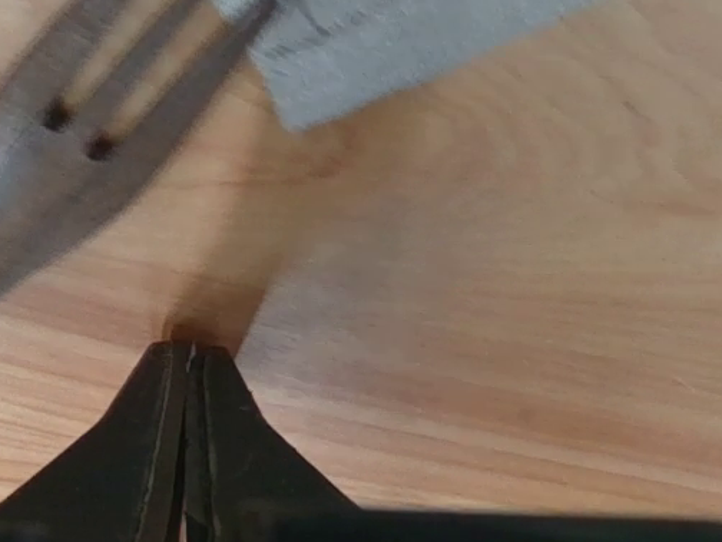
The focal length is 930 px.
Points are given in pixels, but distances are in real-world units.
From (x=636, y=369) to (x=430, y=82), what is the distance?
6.0cm

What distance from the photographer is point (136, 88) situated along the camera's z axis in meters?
0.118

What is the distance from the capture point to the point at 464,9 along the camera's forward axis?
0.372 feet

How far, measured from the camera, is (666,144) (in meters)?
0.126

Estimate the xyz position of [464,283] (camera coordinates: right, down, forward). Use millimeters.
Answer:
(14, 2, 141)

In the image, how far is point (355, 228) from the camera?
134mm

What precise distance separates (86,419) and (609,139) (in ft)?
0.318

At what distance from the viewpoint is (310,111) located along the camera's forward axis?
4.78 inches

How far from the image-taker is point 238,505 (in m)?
0.082

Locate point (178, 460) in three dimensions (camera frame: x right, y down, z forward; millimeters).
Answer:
(-19, 20, 96)

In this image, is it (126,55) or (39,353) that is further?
(39,353)

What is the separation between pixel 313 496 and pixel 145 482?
0.053ft

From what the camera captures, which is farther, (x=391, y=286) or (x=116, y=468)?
(x=391, y=286)

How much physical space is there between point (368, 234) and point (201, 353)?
0.103 feet

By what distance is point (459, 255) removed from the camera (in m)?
0.137

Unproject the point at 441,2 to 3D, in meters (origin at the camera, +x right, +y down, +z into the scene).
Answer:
(0.009, -0.032, 0.113)

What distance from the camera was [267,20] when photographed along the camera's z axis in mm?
113

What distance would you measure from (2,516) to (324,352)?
75mm

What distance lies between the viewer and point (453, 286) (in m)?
0.141

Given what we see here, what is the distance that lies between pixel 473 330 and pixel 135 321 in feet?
0.172

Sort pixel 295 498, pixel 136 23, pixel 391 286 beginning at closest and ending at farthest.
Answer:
pixel 295 498 → pixel 136 23 → pixel 391 286

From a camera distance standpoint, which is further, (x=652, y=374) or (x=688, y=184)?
(x=652, y=374)

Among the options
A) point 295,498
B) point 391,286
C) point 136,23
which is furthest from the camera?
point 391,286
